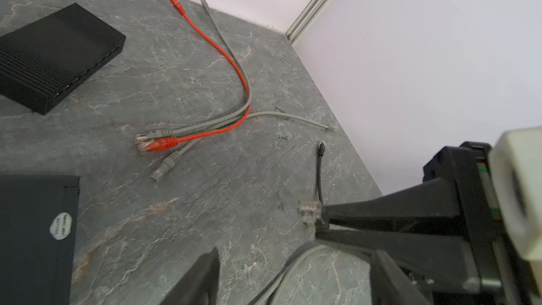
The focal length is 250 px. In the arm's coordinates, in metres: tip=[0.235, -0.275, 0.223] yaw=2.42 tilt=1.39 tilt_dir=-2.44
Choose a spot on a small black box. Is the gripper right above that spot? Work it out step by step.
Small black box: pixel (33, 65)
Spot straight below the gripper: below the picture
Error right in the picture ≈ -0.184 m
Error up in the picture ≈ 0.187 m
Picture right, in the arm's axes = (cos(yaw), sin(yaw)) = (cos(2.42), sin(2.42)) = (-0.751, 0.661)
Picture up, in the arm's axes = (-sin(yaw), cos(yaw)) = (-0.661, -0.751)
Move = error right × picture right + error up × picture up = -0.184 × (-0.751, 0.661) + 0.187 × (-0.661, -0.751) = (0.015, -0.262) m
New position = tip + move = (0.235, -0.275) + (0.015, -0.262) = (0.250, -0.537) m
Length of the move = √(0.015² + (-0.262)²) = 0.262 m
Lined up (within 0.02 m)? 0.262 ≥ 0.02, so no
